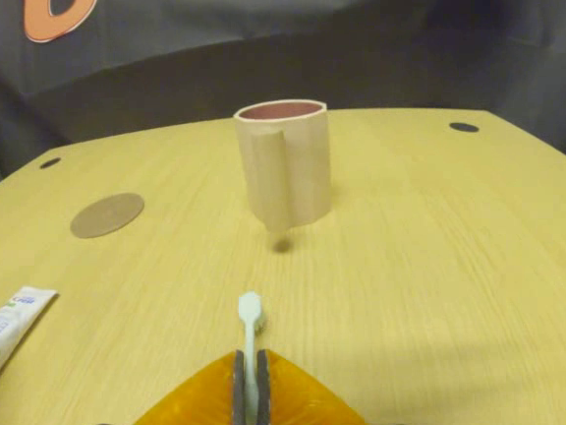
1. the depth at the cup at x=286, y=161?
~0.231 metres
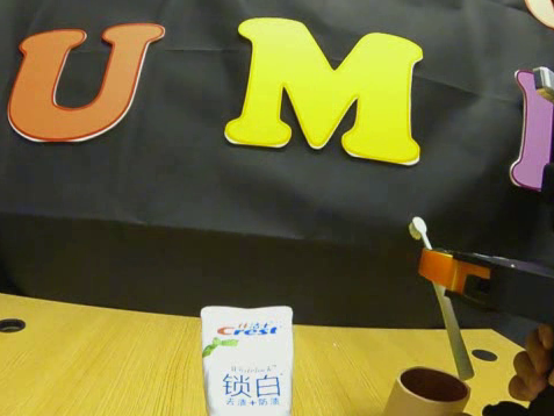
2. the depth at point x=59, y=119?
~0.548 metres
